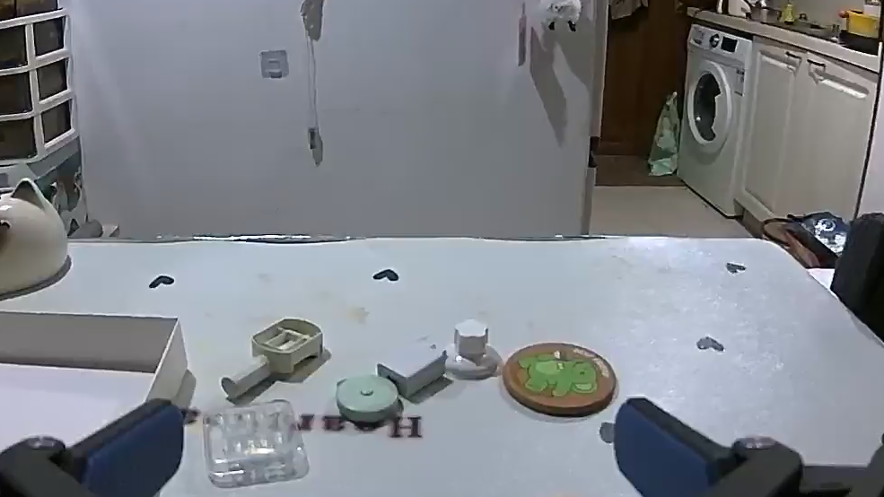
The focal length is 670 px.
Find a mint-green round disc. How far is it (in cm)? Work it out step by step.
Pixel: (367, 399)
Edges: (336, 398), (398, 398)
Size in pixels = 398 - 336 = 62 px
True size ≈ 4.8 cm
Depth = focal length · true size / size in pixels = 670 · 4.8 / 62 = 51.9 cm
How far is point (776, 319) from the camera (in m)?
0.608
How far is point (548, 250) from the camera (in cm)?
76.7
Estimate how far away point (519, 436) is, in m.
0.476
